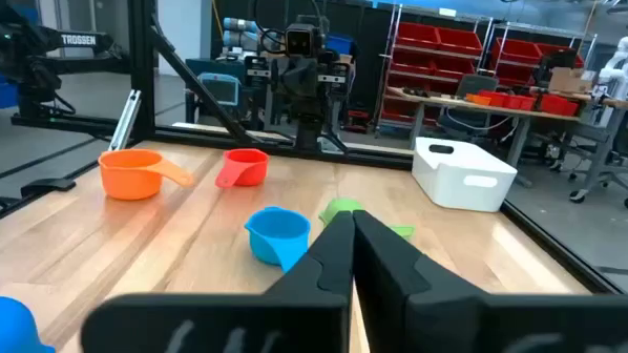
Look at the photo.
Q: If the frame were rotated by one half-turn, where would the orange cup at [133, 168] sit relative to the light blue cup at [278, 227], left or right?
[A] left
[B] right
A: [B]
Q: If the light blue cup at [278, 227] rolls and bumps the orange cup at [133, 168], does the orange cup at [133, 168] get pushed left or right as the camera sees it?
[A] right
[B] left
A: [B]
